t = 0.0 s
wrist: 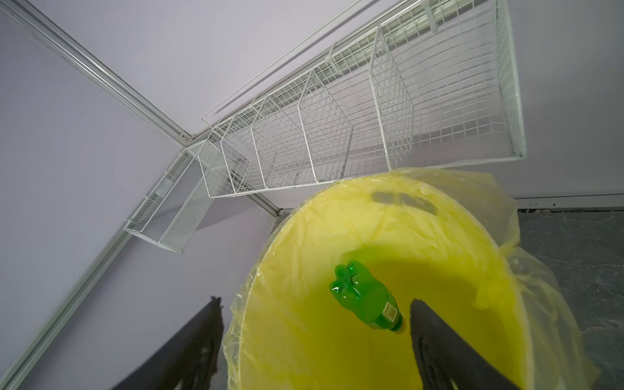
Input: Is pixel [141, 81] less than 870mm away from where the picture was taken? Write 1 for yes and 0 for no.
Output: 1
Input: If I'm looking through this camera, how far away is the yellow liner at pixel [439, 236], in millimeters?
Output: Approximately 262mm.
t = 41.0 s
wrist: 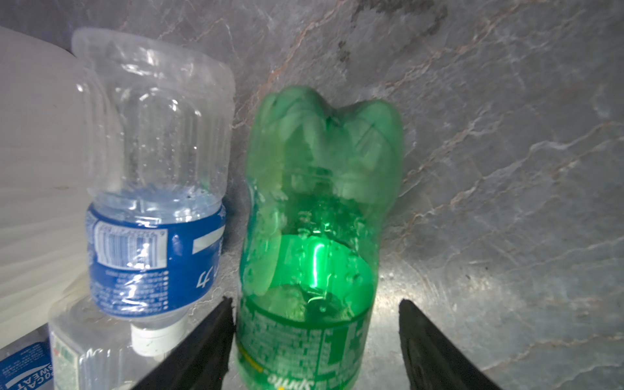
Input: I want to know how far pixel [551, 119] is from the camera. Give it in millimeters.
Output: That's 89mm.
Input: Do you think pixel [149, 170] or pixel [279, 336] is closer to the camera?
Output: Pixel [279, 336], by the look of it.
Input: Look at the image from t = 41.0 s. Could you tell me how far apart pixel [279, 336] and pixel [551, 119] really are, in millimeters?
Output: About 132mm, straight-line.
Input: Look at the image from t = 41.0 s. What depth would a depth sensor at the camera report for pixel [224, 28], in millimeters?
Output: The depth is 131mm.
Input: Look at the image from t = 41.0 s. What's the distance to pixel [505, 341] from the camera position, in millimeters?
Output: It's roughly 107mm from the lens.
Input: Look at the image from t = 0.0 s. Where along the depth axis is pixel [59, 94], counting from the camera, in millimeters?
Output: 501mm from the camera.
